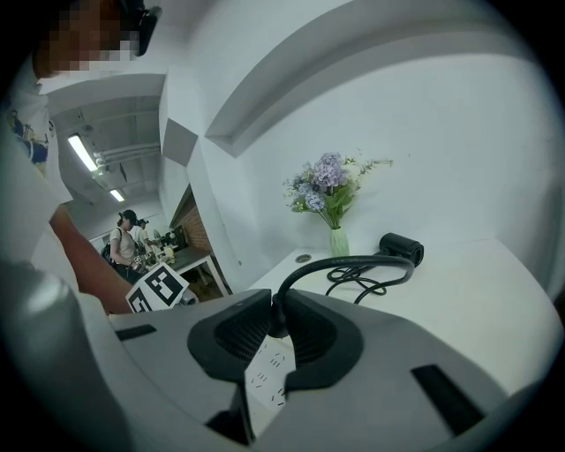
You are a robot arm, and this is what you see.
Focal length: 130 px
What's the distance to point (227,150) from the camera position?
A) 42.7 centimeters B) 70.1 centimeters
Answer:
B
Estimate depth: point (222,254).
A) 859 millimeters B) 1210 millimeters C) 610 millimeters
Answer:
A
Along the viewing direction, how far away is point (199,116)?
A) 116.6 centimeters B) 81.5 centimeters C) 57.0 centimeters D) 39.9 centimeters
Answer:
C
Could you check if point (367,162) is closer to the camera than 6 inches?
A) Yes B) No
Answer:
B
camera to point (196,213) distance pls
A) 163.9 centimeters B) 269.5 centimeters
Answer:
A
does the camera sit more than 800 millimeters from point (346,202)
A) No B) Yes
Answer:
A
